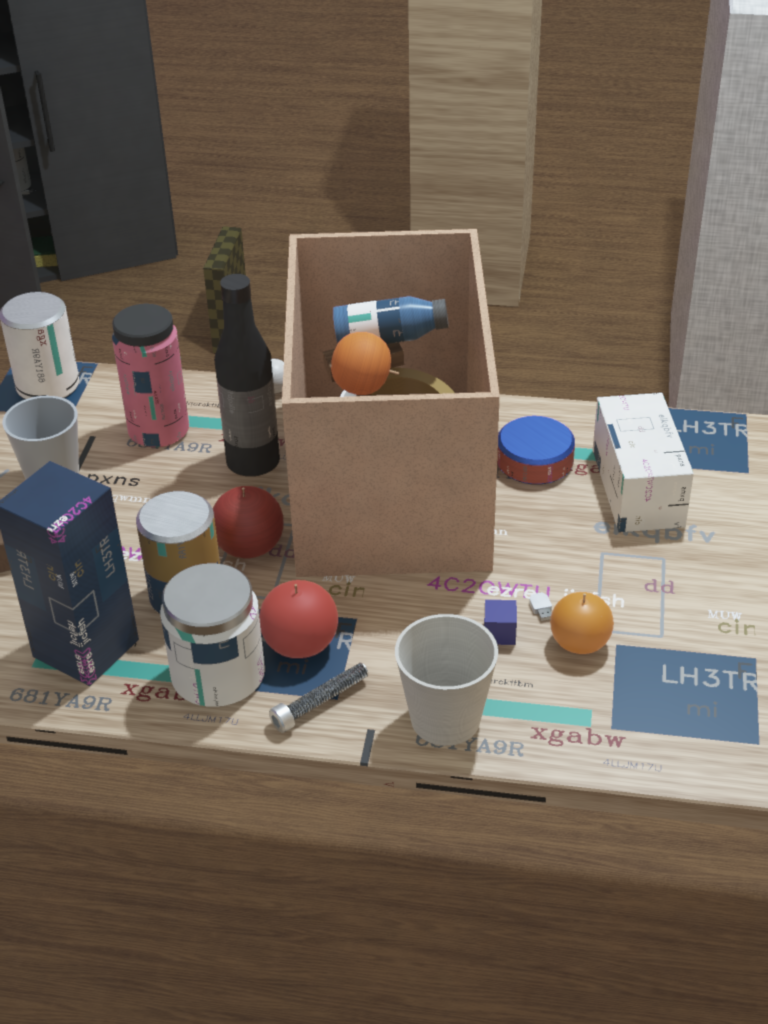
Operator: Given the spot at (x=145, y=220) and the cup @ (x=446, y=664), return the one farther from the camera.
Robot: The spot at (x=145, y=220) is the more distant one.
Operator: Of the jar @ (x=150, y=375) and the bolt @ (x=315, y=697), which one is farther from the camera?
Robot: The jar is further.
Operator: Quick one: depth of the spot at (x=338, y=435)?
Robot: About 4.6 feet from the camera.
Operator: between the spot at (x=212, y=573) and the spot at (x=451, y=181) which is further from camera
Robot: It's the spot at (x=451, y=181).
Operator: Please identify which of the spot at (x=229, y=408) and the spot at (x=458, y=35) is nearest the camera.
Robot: The spot at (x=229, y=408) is in front.
